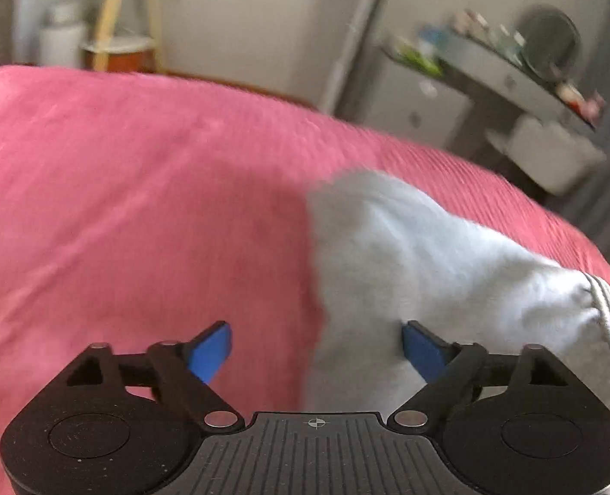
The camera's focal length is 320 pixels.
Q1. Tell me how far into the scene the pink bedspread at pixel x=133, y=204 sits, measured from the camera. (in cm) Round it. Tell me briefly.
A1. 26cm from the camera.

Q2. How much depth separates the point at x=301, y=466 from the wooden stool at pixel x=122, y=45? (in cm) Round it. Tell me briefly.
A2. Around 124cm deeper.

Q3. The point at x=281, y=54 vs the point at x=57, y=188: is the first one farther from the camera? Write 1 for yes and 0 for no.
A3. 1

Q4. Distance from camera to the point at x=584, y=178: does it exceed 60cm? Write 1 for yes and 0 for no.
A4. 1

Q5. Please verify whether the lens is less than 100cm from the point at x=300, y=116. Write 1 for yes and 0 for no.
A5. 1

